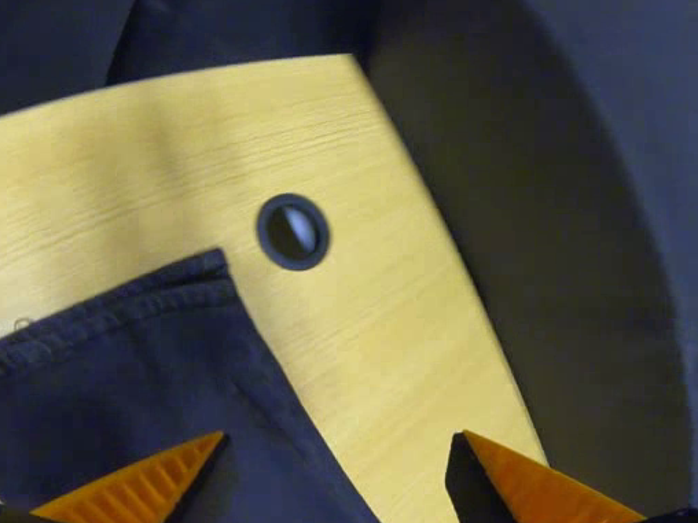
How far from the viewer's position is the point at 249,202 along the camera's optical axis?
0.926ft

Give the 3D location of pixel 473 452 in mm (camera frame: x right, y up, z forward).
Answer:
(40, -70, 125)

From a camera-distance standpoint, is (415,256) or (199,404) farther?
(415,256)

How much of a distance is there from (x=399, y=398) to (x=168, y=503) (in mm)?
235

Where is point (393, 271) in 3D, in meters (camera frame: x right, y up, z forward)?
(0.034, -0.008, 0.335)

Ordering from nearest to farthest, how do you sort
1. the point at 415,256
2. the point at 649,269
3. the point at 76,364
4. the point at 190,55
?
the point at 76,364 < the point at 649,269 < the point at 415,256 < the point at 190,55

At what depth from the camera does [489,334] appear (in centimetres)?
37.8

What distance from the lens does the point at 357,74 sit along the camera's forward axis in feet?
1.218

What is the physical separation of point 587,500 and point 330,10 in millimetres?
419

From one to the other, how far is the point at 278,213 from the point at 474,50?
0.595ft

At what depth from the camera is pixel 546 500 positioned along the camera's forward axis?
0.301 feet

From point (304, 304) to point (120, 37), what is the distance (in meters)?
0.417

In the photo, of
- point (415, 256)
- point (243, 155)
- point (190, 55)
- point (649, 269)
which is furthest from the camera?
point (190, 55)

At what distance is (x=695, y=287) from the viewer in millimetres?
207

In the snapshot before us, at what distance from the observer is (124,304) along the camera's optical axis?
21.2 cm

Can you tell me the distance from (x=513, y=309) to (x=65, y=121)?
37.2 centimetres

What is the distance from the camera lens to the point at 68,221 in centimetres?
21.1

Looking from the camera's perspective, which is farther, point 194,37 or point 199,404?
point 194,37

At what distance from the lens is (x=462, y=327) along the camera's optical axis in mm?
361

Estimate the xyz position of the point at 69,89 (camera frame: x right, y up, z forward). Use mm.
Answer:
(-362, 255, 445)

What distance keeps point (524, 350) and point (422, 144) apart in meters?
0.221

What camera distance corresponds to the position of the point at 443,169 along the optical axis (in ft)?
1.126
